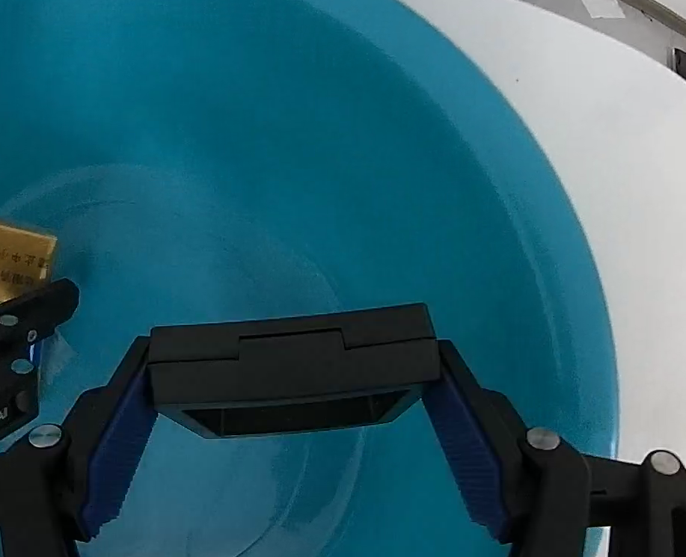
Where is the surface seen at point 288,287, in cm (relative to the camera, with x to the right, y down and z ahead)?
(-2.0, 0.3, 16.6)

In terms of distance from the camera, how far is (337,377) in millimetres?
92

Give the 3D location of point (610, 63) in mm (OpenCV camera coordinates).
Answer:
(141, -104, 189)

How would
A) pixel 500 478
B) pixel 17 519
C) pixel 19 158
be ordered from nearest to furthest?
pixel 17 519
pixel 500 478
pixel 19 158

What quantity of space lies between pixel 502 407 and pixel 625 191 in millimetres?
152

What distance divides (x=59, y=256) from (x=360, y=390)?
14.8cm

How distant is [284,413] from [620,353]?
147 millimetres

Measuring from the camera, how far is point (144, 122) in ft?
0.52

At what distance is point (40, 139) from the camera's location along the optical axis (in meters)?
0.16

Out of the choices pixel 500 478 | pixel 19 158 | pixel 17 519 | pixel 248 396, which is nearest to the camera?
pixel 17 519

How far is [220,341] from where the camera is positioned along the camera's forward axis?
9.6 cm

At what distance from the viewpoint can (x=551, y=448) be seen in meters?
0.07

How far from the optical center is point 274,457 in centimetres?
16.4

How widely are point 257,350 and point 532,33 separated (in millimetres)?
196

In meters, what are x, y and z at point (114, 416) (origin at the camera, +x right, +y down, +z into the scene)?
(-0.042, 0.027, 0.076)

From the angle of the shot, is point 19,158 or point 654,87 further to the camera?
point 654,87

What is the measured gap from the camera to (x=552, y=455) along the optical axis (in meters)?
0.07

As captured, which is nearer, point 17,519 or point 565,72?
point 17,519

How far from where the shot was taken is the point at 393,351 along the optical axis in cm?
9.5

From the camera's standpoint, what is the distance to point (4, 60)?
12.9 cm

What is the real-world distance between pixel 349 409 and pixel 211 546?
0.10 m

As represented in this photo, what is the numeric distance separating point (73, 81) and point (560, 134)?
20.7cm
